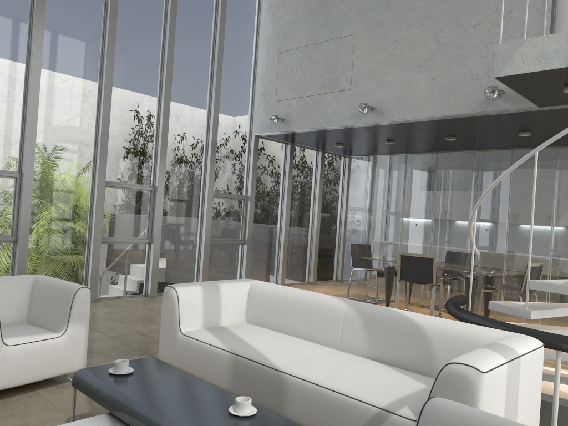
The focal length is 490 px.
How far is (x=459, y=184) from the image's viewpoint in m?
8.80

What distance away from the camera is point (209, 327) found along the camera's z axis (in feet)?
13.1

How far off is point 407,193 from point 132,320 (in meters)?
5.88

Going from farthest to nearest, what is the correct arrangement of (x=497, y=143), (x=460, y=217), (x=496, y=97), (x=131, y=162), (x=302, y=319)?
(x=460, y=217) → (x=497, y=143) → (x=131, y=162) → (x=496, y=97) → (x=302, y=319)

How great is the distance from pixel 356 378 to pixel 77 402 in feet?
6.00

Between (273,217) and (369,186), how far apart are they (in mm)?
2281

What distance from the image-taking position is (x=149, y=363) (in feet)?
9.56

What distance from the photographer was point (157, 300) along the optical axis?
6.98 metres

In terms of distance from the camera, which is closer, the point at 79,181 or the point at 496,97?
the point at 496,97

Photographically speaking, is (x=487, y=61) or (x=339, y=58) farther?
(x=339, y=58)

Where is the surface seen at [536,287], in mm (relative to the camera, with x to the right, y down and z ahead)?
(1668, 494, 3255)

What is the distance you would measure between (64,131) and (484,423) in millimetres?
6097

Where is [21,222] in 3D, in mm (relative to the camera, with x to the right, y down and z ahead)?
(-3135, 116, 5871)

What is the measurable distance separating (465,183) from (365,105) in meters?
3.11

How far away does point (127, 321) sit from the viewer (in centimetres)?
559

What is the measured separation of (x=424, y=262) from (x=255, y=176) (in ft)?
10.8

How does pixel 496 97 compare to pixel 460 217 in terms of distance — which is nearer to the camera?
pixel 496 97

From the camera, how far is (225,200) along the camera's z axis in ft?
27.1

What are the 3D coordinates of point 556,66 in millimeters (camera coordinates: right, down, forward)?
(2274, -1224, 4103)

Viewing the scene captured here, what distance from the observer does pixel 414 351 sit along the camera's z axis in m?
3.16

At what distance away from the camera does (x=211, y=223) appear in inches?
318

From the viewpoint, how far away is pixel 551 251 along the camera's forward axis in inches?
304

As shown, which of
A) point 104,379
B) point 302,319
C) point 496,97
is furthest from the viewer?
point 496,97
